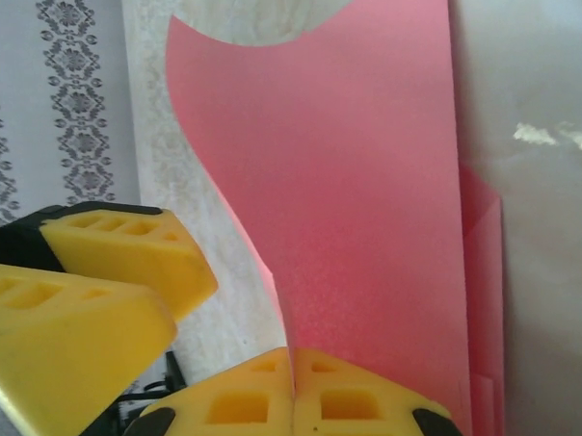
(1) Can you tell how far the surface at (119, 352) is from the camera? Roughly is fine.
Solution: It's 3in away.
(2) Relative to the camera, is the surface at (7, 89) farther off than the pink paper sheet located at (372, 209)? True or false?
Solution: True
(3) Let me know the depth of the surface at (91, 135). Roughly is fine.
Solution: Depth: 22in.
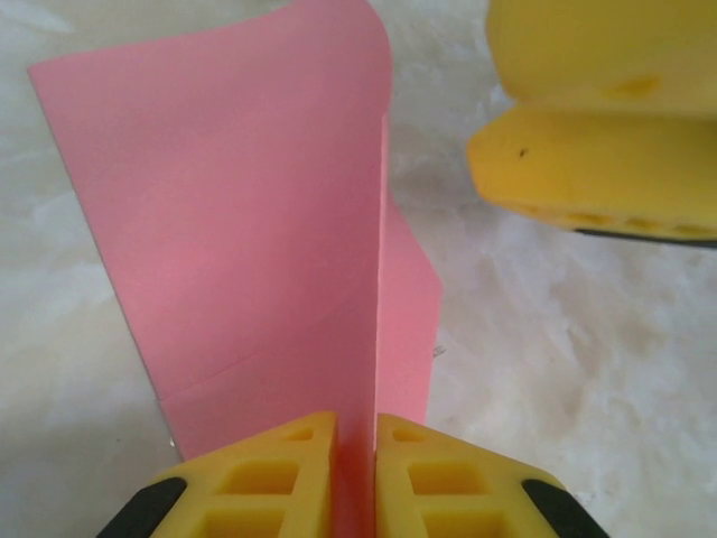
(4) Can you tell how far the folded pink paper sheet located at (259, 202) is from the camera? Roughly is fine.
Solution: It's 5in away.
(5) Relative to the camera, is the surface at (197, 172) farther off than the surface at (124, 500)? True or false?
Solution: True
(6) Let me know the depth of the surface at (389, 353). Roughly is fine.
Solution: Depth: 5in.
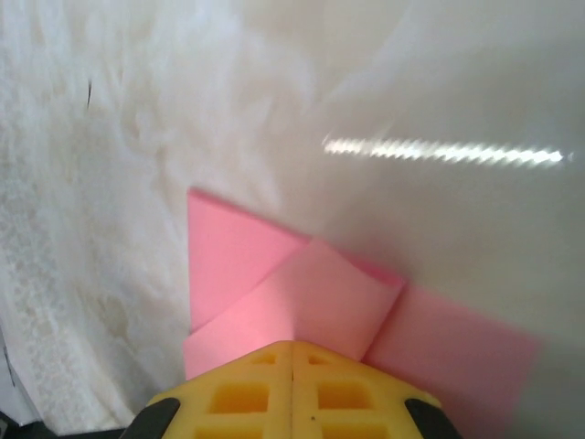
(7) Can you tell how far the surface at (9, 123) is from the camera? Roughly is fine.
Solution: It's 10in away.
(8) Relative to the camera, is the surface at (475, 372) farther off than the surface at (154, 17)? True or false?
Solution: False
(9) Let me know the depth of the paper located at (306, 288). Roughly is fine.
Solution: Depth: 3in.
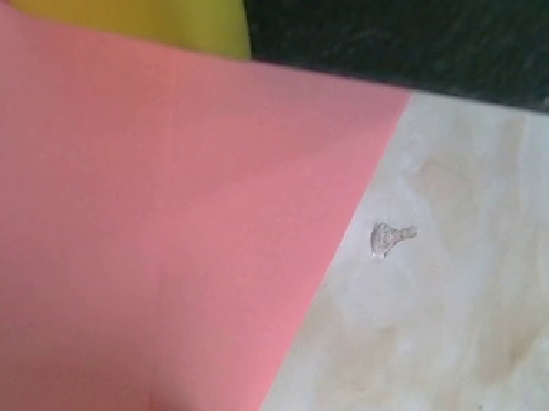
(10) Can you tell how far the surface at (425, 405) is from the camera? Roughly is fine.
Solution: It's 5in away.
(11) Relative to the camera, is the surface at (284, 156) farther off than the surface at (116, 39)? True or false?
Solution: True
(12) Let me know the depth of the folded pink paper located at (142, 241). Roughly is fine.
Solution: Depth: 3in.
